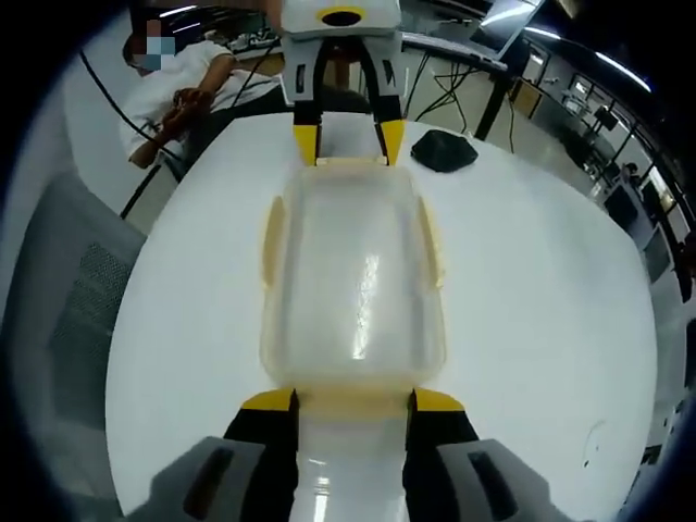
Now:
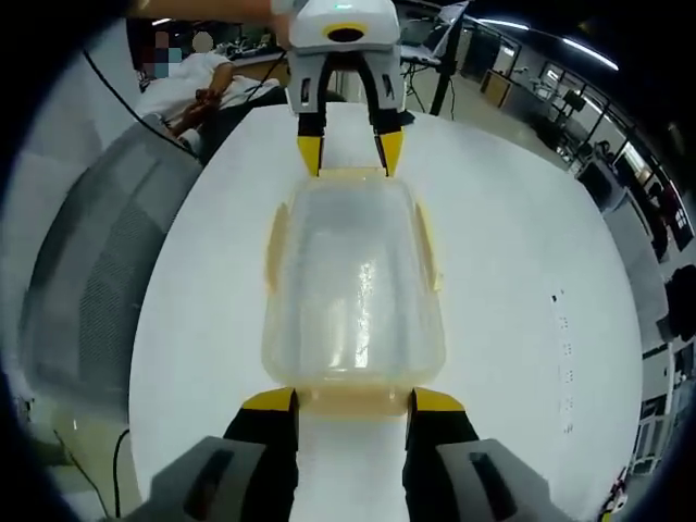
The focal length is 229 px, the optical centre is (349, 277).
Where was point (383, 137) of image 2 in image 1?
moved
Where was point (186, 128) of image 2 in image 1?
[168, 139]
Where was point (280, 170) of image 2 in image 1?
[235, 279]
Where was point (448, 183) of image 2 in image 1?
[525, 313]
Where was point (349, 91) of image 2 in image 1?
hidden
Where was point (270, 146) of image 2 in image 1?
[230, 209]
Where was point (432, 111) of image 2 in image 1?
[479, 130]
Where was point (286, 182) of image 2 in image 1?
[243, 317]
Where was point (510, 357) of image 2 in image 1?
out of view
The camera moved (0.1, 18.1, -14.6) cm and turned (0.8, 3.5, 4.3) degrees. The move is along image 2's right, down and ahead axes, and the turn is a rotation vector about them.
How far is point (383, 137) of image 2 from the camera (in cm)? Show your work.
Same point in image 1: it moved, so can't triangulate
Depth ≈ 17.0 cm
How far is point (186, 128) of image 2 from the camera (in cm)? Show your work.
Same point in image 1: (168, 139)
Lens distortion: too large to triangulate
Depth ≈ 53.1 cm
